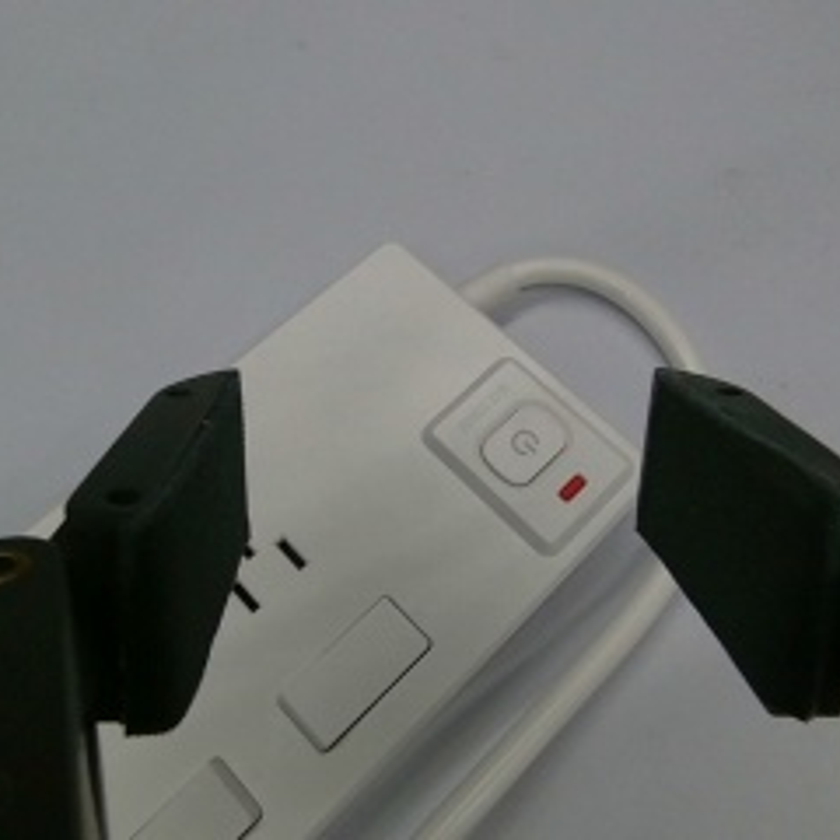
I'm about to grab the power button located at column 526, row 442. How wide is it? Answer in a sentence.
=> Side to side, the width of the power button located at column 526, row 442 is about 1.3 centimeters.
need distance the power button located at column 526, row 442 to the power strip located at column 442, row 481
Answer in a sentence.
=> From the power button located at column 526, row 442 to the power strip located at column 442, row 481 it is 2.0 centimeters.
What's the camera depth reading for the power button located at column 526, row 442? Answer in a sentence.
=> The distance from the camera to the power button located at column 526, row 442 is 16.4 centimeters.
